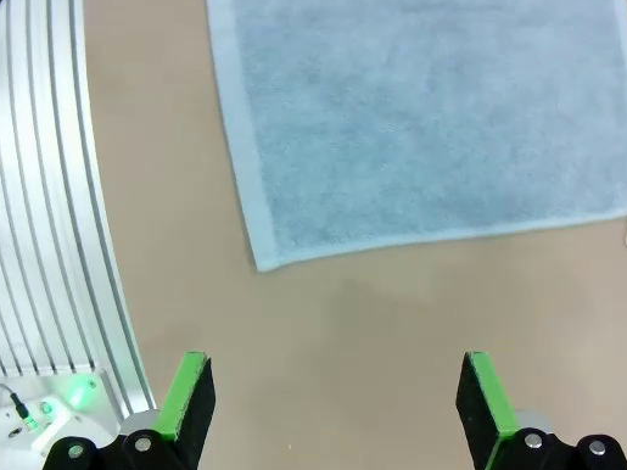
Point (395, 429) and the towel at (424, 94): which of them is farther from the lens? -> Point (395, 429).
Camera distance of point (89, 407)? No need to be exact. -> 46 centimeters.
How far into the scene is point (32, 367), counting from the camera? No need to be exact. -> 46 centimeters.
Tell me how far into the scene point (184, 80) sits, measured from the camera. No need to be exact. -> 28 centimeters.
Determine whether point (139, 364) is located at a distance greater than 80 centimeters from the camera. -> Nope.
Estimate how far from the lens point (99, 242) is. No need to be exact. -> 44 centimeters.
